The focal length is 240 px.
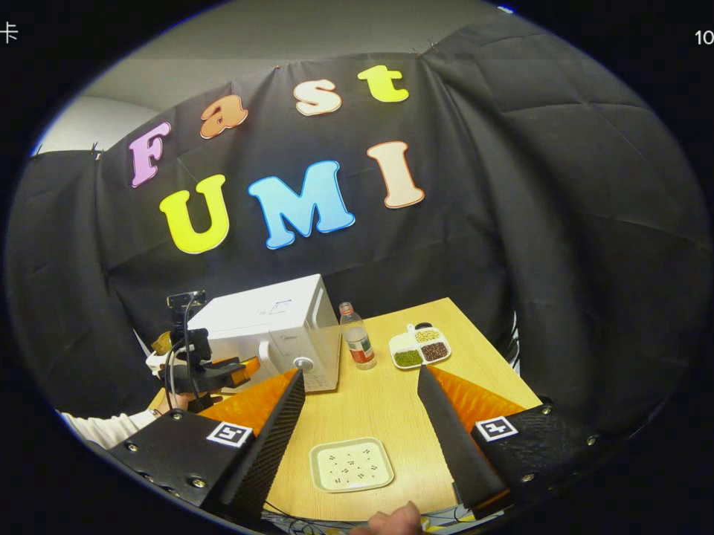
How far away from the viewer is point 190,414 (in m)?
0.064

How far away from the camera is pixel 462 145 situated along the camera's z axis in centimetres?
73.7

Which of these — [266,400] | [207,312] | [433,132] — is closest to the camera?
[266,400]

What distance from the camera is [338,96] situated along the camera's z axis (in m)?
0.691

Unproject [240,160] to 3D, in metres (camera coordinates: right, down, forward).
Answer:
(-0.422, -0.446, 0.708)

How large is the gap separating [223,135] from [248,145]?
0.451ft

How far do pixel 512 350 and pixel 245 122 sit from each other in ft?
5.149

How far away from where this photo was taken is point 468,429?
6.8 cm

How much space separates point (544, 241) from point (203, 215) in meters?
1.172

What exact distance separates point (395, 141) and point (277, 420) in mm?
917

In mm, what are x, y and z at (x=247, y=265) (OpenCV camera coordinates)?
(-402, -9, 805)

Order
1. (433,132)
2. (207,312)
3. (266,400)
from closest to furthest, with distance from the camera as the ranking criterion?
1. (266,400)
2. (207,312)
3. (433,132)

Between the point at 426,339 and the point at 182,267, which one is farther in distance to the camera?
the point at 182,267

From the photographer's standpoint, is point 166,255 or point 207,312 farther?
point 166,255

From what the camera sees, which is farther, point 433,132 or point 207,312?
point 433,132

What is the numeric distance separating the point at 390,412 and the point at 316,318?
30.2cm

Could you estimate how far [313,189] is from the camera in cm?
76.4

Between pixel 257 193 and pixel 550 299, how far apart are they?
1050 millimetres

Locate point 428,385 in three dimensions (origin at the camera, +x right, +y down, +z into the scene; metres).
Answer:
(0.043, 0.080, 0.122)

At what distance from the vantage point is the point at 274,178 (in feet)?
2.426

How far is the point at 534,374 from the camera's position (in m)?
0.604

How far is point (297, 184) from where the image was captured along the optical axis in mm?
755

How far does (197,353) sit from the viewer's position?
1.104 feet
